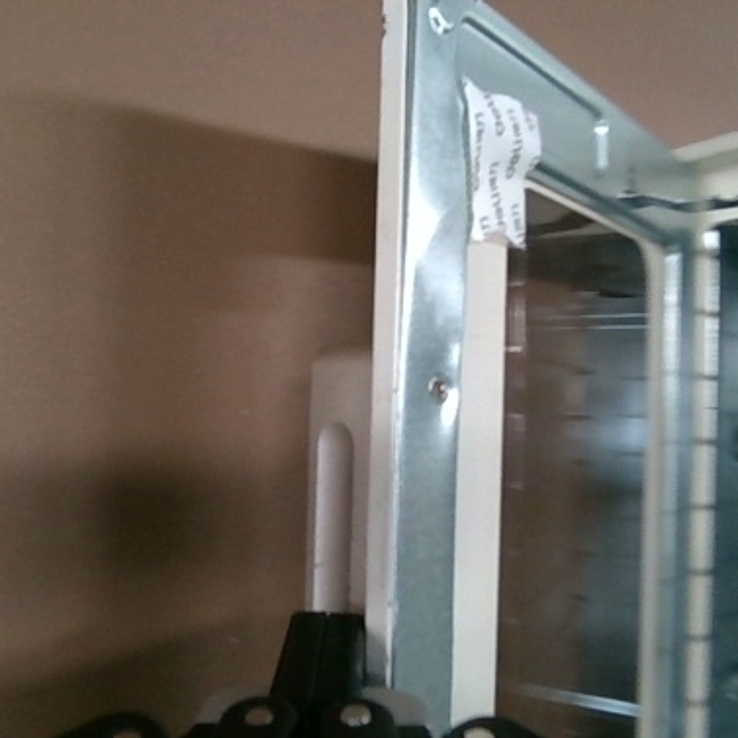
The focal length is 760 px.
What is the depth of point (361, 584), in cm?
15.8
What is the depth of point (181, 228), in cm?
20.1
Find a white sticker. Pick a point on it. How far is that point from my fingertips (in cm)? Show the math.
Where the fingertips would meet: pixel (337, 644), depth ~ 15.5 cm
White sticker: pixel (504, 134), depth ~ 15.9 cm
Forward = object depth - fingertip depth = 15.9 - 15.5 = 0.4 cm
Right of the fingertips ~ 3.5 cm
Down from the fingertips ~ -10.6 cm
Distance = sqrt(forward**2 + right**2 + down**2) = sqrt(0.4**2 + 3.5**2 + (-10.6)**2) = 11.2 cm
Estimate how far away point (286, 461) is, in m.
0.219
